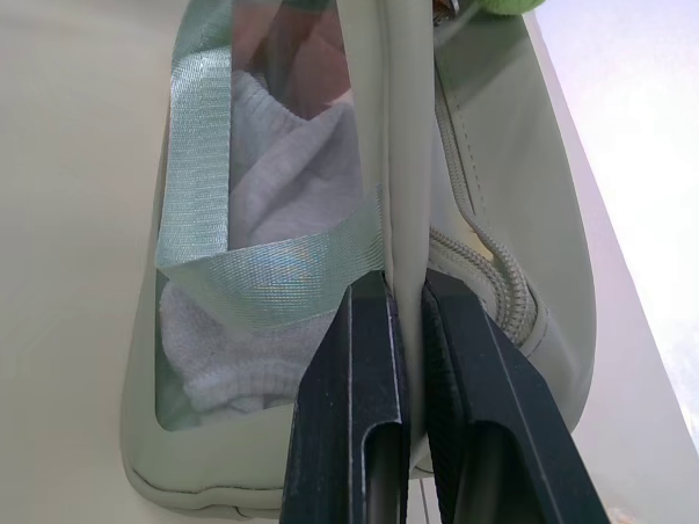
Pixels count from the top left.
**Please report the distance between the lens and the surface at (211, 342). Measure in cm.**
16

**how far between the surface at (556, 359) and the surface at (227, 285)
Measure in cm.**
9

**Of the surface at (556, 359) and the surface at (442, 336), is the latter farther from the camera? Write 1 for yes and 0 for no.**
0

